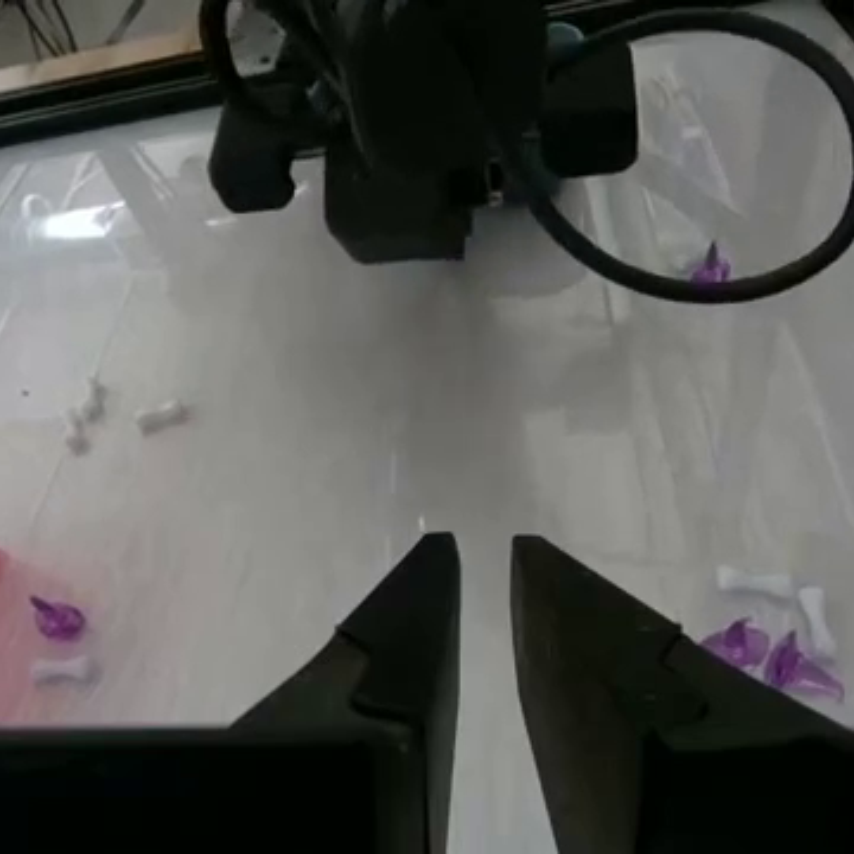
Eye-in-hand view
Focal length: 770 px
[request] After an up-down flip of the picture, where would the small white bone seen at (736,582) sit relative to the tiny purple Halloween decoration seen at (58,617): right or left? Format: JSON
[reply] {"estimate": "right"}
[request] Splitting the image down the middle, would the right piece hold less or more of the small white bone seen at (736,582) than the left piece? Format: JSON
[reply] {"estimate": "more"}
